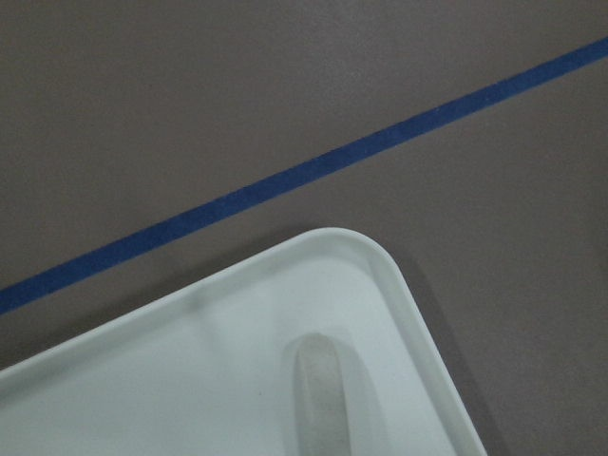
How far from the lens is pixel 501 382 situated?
8.23 inches

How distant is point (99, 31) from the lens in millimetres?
207

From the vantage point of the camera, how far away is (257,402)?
19.3cm

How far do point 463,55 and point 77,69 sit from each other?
189 millimetres

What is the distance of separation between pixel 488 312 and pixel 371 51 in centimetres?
14.0

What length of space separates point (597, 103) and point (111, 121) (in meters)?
0.246

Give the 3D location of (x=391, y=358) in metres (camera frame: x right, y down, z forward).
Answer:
(0.040, 0.059, 0.202)

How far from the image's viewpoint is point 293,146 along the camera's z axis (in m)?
0.211

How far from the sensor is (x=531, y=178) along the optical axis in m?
0.224

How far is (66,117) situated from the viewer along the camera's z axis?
0.201 metres

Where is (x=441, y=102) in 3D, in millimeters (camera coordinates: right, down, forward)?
(69, -65, 223)

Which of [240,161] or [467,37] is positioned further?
[467,37]

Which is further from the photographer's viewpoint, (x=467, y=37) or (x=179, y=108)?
(x=467, y=37)

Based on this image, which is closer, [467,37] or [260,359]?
[260,359]

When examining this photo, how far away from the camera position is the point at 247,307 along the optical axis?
0.648 ft

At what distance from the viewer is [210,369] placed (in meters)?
0.192

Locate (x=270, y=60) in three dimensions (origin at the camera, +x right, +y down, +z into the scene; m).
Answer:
(-0.017, -0.083, 0.215)

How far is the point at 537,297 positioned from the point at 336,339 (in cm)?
10.2

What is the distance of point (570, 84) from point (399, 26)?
96 mm

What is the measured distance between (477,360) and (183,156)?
0.168m

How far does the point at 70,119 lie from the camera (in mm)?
201
